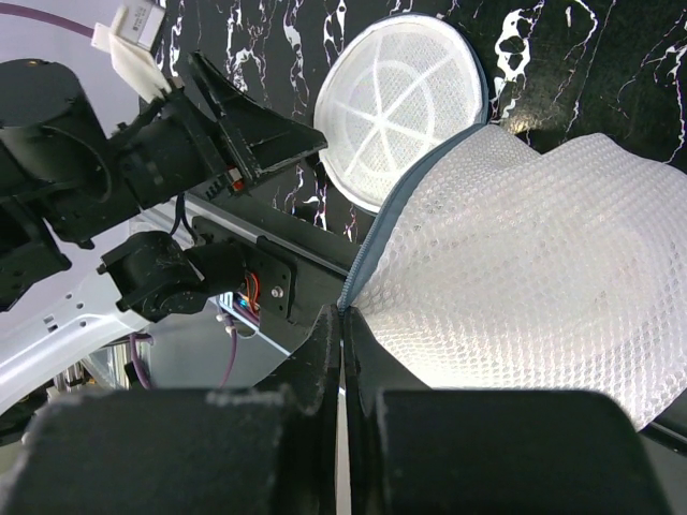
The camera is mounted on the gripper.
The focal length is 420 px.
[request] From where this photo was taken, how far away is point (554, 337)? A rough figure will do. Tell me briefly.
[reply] It's roughly 0.17 meters from the lens.
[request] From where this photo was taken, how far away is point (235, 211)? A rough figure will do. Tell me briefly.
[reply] It's roughly 0.53 meters from the lens.
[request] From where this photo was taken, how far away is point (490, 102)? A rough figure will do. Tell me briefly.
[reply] It's roughly 0.30 meters from the lens.
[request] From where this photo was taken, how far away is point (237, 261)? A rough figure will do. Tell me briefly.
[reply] It's roughly 0.50 meters from the lens.
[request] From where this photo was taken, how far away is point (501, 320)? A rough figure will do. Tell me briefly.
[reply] It's roughly 0.16 meters from the lens.
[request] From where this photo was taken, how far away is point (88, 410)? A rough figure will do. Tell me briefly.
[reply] It's roughly 0.03 meters from the lens.
